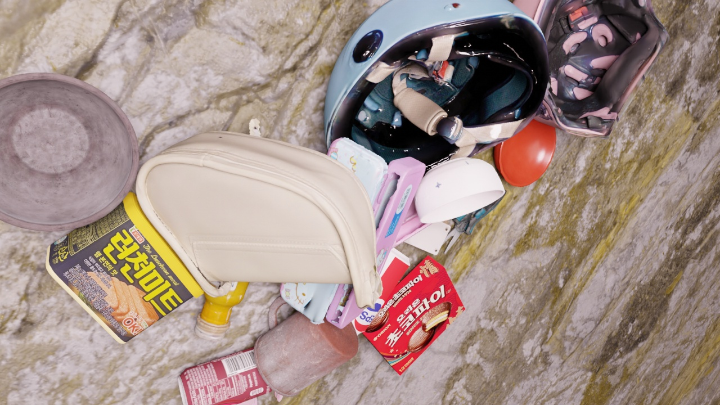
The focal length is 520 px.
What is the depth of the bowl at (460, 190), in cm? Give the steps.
Edge pixels: (415, 206), (498, 175)
Actual span ≈ 10.6 cm
Apparent span = sqrt((498 - 415)^2 + (206 - 175)^2) = 89 px
Depth = focal length * actual span / apparent span = 520 * 10.6 / 89 = 61.9 cm
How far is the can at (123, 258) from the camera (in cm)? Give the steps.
Edge pixels: (76, 228), (146, 328)
Actual span ≈ 13.2 cm
Apparent span = sqrt((146 - 76)^2 + (328 - 228)^2) = 122 px
Depth = focal length * actual span / apparent span = 520 * 13.2 / 122 = 56.3 cm
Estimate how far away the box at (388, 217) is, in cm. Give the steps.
Edge pixels: (378, 154), (319, 323)
Actual span ≈ 20.6 cm
Apparent span = sqrt((378 - 319)^2 + (323 - 154)^2) = 179 px
Depth = focal length * actual span / apparent span = 520 * 20.6 / 179 = 59.8 cm
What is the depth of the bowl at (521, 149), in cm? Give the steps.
Edge pixels: (498, 170), (555, 130)
Actual span ≈ 11.2 cm
Apparent span = sqrt((555 - 498)^2 + (170 - 130)^2) = 70 px
Depth = focal length * actual span / apparent span = 520 * 11.2 / 70 = 83.2 cm
